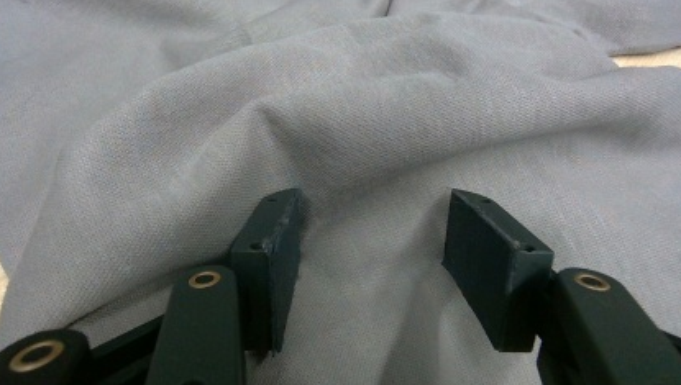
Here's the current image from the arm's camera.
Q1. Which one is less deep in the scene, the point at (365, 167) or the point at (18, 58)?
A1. the point at (365, 167)

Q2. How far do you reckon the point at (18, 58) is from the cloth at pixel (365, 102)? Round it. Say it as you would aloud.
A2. fifteen centimetres

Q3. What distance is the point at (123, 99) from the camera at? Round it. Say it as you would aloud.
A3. fourteen centimetres

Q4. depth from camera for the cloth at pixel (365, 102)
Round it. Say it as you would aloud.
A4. nine centimetres

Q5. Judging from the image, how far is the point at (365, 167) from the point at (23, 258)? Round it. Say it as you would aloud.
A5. nine centimetres

